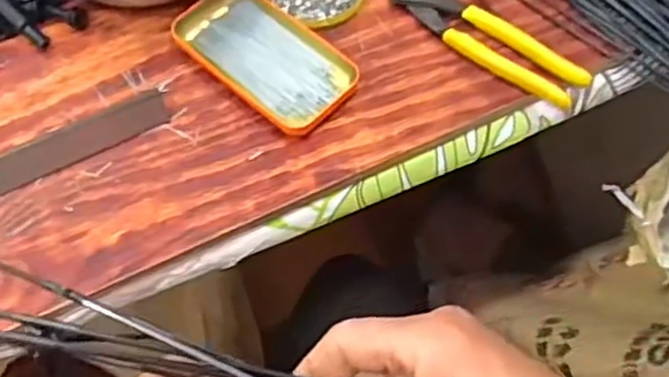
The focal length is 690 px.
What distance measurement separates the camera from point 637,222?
0.653 meters

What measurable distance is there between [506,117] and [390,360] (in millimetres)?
300

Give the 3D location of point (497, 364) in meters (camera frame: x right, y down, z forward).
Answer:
(0.062, 0.069, 0.280)

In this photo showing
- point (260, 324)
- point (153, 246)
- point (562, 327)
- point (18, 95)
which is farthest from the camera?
point (260, 324)

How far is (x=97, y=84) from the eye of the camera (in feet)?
1.721

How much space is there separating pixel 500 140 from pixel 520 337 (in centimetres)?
47.8

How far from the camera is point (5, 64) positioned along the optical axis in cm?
54.1

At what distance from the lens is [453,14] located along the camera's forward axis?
56.1 cm

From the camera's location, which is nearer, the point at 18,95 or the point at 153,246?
the point at 153,246

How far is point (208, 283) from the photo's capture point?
123.2 centimetres

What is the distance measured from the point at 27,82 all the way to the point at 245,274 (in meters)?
0.749

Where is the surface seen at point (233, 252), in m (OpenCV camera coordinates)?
(-0.073, 0.046, 0.490)

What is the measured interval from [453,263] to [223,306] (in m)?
0.416

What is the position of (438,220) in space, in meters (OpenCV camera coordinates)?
(0.180, 0.055, 1.257)

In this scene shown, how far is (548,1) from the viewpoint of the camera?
0.579m

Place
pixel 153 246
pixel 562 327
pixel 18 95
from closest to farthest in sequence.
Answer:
1. pixel 153 246
2. pixel 18 95
3. pixel 562 327

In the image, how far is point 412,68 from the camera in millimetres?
543

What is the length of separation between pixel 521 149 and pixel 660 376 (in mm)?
594

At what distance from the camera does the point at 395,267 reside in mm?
1232

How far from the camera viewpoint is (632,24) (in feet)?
1.853

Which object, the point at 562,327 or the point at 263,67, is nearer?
the point at 263,67

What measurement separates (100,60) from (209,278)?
74.3 centimetres
